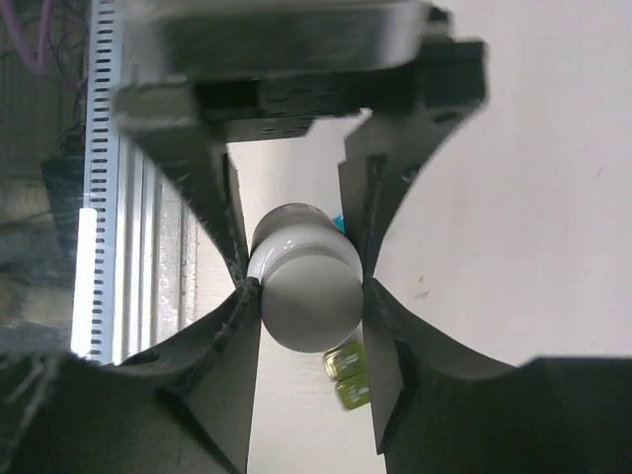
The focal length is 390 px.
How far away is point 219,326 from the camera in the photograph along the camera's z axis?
0.308ft

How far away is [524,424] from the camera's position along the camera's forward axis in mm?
39

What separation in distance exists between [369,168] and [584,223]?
34.0cm

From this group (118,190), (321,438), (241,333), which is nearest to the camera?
(241,333)

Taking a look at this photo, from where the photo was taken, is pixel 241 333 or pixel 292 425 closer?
pixel 241 333

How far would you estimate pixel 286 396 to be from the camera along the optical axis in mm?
389

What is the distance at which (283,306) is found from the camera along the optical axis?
0.14 metres

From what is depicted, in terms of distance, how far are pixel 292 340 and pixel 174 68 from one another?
0.10 meters

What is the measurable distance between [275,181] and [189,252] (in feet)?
0.38

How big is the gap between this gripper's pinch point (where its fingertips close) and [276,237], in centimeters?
2.5

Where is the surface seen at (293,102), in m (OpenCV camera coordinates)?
(-0.008, -0.048, 0.134)

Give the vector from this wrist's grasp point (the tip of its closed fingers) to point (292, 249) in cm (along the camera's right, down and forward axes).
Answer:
(-0.8, -1.4, -0.1)

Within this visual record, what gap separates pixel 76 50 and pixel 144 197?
0.18 meters

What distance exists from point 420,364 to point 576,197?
0.40 metres

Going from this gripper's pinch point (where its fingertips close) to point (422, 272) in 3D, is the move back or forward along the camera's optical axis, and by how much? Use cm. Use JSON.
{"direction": "forward", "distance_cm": 23.7}

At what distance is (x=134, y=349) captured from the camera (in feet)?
1.32

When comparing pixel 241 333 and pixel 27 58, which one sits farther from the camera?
pixel 27 58

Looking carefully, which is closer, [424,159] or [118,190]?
[424,159]

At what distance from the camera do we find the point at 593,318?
375 mm

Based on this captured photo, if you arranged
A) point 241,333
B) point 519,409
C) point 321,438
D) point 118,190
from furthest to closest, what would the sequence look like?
1. point 118,190
2. point 321,438
3. point 241,333
4. point 519,409

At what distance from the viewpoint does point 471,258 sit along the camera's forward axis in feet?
1.26

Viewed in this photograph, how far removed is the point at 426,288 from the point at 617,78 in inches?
11.29

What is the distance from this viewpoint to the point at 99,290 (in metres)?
0.41

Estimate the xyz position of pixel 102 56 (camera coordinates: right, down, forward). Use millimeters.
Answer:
(-237, -201, 418)

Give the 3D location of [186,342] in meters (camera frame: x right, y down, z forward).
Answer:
(-0.029, 0.022, 0.084)

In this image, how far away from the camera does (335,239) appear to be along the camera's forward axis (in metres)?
0.16

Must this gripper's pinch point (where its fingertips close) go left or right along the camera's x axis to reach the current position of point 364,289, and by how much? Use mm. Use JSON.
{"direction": "right", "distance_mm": 18}
